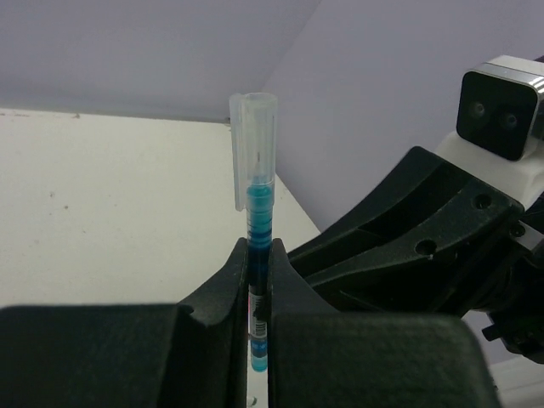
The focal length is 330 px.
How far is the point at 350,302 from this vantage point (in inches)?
6.06

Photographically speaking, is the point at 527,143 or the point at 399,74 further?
the point at 399,74

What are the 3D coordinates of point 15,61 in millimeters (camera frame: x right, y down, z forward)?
(-413, -229, 518)

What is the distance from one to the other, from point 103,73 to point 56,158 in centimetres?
20.2

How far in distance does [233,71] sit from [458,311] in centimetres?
79.7

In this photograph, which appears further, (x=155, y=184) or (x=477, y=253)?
(x=155, y=184)

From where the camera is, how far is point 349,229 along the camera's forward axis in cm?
17.0

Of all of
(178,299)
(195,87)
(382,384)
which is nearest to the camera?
(382,384)

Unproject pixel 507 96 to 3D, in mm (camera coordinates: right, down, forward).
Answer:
(109, -52, 154)

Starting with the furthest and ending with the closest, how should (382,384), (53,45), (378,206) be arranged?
(53,45) > (378,206) > (382,384)

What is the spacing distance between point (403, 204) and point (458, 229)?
0.033 metres

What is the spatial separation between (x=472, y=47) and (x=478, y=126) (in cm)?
61.3

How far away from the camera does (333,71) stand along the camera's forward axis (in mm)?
827

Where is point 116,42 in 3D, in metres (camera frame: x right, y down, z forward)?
(-0.291, -0.295, 0.590)

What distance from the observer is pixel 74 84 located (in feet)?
1.985

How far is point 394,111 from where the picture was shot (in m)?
0.754

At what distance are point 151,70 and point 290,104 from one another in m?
0.376

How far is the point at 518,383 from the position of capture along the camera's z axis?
0.414 m

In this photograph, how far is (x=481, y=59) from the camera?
25.24 inches

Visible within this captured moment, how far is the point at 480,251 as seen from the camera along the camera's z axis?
149mm

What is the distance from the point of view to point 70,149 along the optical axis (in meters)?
0.552

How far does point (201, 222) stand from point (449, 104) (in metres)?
0.560
